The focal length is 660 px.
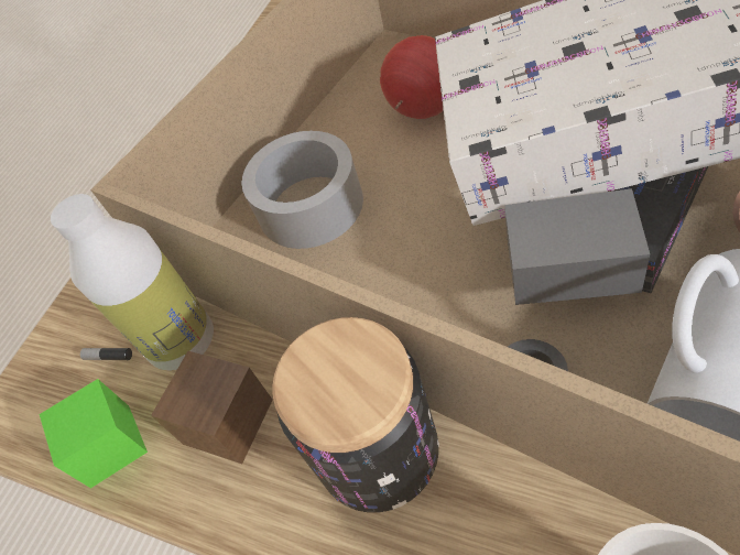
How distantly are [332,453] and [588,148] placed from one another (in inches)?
9.81

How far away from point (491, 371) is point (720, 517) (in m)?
0.14

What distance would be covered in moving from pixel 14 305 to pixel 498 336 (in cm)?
162.6

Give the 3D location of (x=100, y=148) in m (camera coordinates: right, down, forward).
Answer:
(-0.854, -0.410, 2.076)

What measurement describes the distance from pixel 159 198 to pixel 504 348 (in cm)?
34.0

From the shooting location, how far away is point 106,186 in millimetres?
508

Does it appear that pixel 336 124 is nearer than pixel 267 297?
No

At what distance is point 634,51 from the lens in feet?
1.41

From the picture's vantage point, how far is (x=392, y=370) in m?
0.37

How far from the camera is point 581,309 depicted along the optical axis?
0.49 meters

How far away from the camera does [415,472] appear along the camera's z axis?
411 mm

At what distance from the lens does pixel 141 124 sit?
2.10 meters

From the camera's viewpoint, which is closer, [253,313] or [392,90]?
[253,313]

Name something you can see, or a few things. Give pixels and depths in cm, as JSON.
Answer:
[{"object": "block", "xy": [91, 434], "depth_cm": 46.4}, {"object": "jar", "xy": [357, 413], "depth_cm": 35.6}]

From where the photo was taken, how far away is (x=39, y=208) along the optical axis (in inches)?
77.16

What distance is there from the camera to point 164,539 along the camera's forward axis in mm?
462

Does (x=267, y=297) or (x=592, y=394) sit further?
(x=267, y=297)

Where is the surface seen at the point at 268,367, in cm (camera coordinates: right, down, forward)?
(-8.2, 7.2, 52.5)
